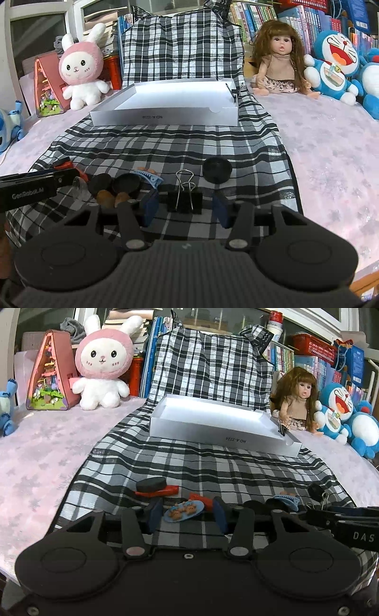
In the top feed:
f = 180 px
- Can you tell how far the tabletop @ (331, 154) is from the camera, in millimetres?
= 204
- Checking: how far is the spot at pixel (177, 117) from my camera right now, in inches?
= 11.9
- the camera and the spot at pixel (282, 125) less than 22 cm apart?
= no
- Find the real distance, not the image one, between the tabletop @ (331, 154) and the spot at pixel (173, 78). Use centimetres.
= 46.1
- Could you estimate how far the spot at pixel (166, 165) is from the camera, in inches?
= 8.6
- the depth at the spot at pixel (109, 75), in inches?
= 22.8
